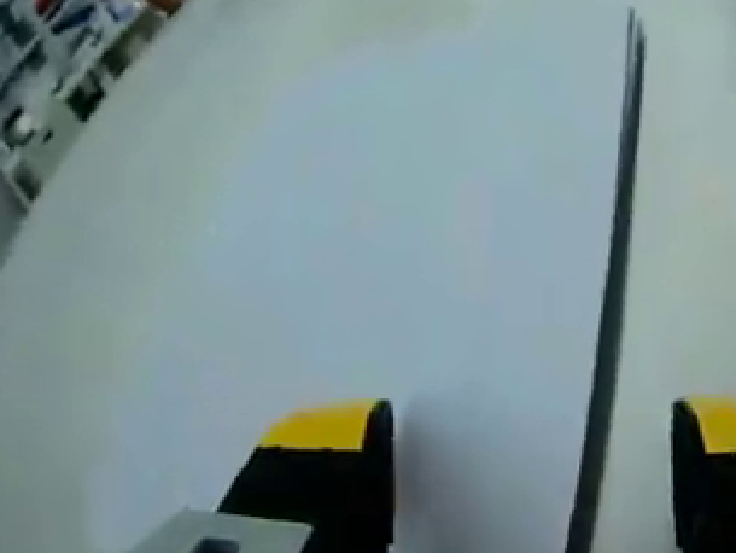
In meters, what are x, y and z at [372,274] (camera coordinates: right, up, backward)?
(0.002, 0.001, -0.183)

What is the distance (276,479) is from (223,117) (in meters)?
0.381

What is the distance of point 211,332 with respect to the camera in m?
0.230

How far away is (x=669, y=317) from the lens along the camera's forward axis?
0.126 meters

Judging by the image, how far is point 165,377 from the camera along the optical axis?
9.34 inches

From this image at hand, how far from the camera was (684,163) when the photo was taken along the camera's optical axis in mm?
145

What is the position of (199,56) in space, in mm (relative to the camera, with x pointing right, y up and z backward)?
(-246, 275, -623)

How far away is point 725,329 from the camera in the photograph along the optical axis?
113 mm

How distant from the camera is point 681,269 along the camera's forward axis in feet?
0.425

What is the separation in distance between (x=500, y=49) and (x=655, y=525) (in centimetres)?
20.1

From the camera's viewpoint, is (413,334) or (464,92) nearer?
(413,334)

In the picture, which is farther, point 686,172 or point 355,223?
point 355,223

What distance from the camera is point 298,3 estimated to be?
1.630 feet

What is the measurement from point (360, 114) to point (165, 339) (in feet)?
0.510

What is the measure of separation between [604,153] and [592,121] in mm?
17

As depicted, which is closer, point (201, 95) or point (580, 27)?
point (580, 27)

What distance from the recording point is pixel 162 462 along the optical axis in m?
0.207

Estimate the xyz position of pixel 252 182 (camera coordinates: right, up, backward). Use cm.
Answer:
(-6.8, 5.0, -28.5)

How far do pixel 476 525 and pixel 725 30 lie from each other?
0.212 m

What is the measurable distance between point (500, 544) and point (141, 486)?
6.85 inches

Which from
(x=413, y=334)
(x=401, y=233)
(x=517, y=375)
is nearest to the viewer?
(x=517, y=375)

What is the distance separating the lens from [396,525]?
0.424 feet

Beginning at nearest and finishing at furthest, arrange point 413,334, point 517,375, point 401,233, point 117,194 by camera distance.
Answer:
point 517,375
point 413,334
point 401,233
point 117,194
